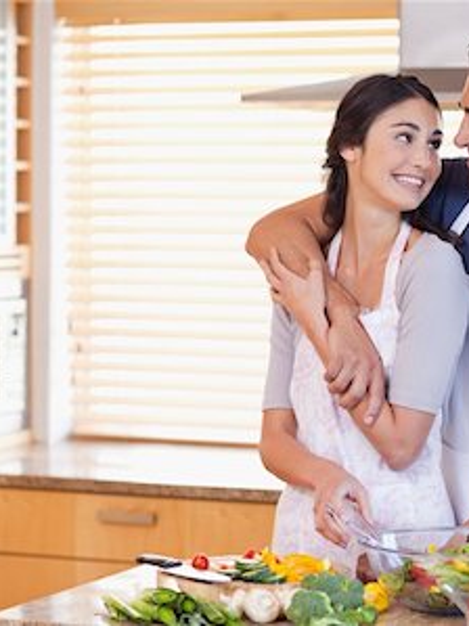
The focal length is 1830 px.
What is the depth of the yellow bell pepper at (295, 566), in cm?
265.8
